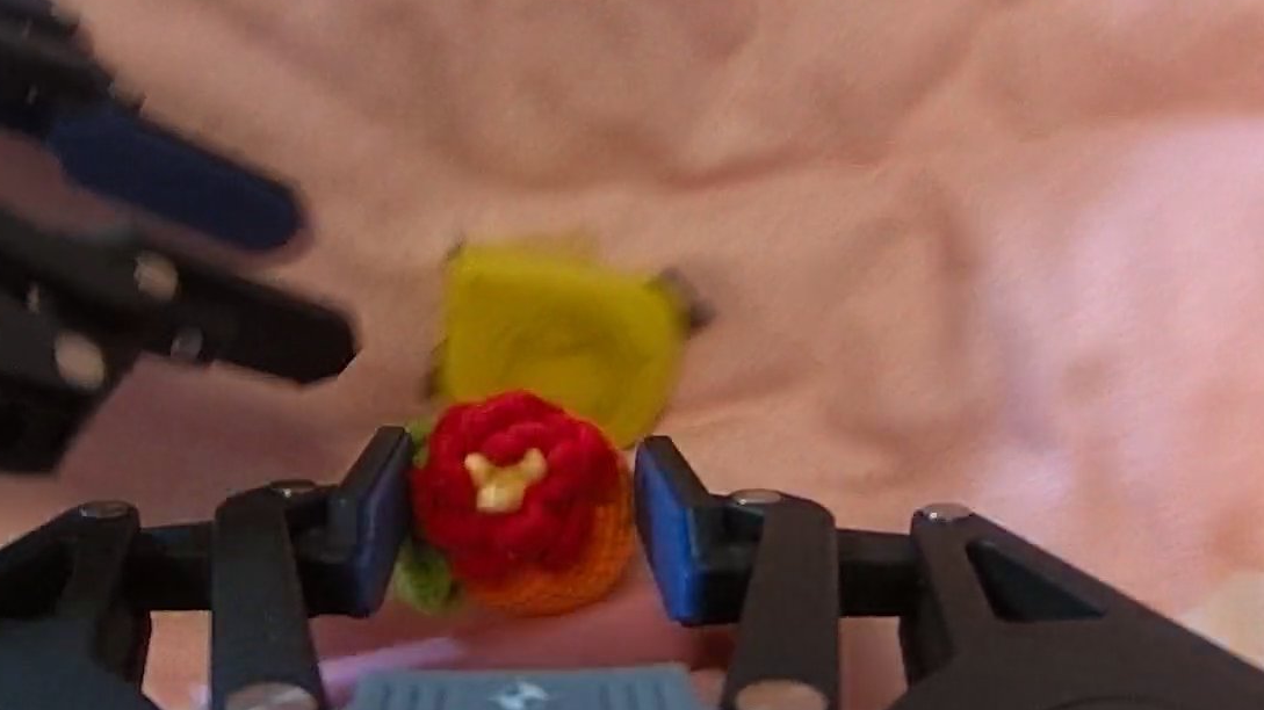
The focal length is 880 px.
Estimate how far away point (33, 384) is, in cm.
8.6
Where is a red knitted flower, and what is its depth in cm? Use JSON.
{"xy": [513, 480], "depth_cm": 12.9}
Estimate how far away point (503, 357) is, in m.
0.181
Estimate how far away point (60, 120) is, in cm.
11.6
